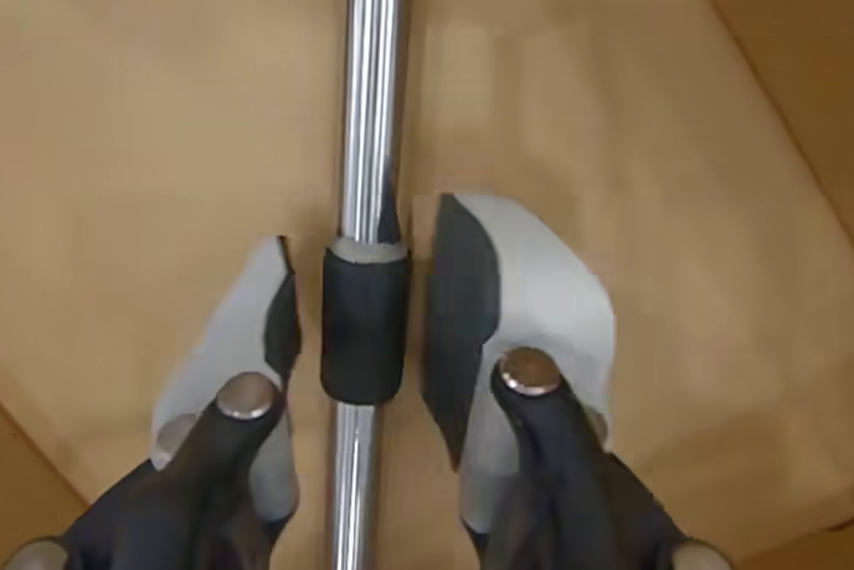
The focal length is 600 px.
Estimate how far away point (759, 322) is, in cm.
14.1
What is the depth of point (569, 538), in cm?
6.8
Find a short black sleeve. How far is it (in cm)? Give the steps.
Position in the image: (361, 321)
Endpoints: (321, 319), (406, 325)
Size in the image = √((406 - 321)² + (325 - 319)²) = 85 px
Physical size ≈ 1.8 cm
Distance from the camera = focal length · physical size / size in the image = 600 · 1.8 / 85 = 12.7 cm
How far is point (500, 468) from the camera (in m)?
0.083
